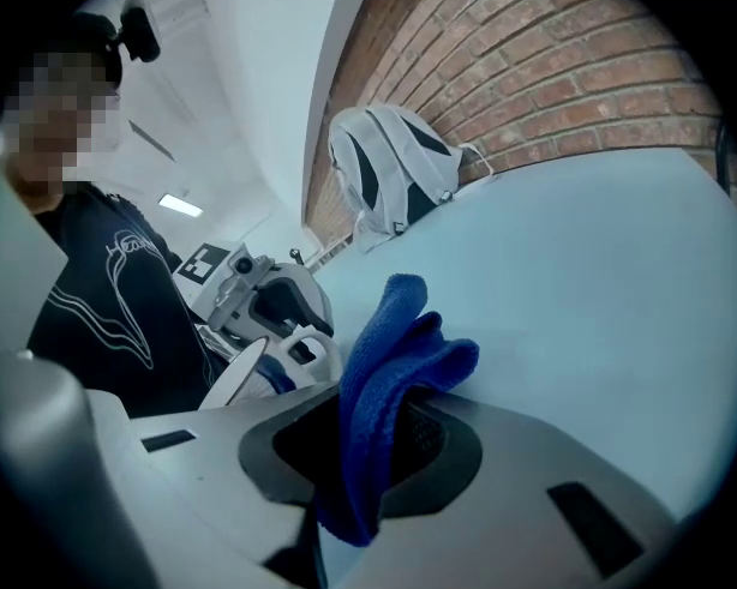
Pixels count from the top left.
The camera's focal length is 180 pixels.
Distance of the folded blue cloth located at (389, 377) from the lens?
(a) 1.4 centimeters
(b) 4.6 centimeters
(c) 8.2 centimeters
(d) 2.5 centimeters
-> (c)
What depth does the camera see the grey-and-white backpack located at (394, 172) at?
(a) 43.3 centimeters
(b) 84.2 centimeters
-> (a)
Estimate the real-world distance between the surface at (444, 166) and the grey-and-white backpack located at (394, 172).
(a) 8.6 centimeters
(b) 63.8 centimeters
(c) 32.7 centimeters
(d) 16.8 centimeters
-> (d)
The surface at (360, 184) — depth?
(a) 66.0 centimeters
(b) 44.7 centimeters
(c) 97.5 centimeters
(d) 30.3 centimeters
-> (b)
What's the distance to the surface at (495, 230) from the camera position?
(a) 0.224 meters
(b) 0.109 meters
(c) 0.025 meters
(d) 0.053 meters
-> (a)
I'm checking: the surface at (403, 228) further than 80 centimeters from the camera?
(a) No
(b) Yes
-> (a)
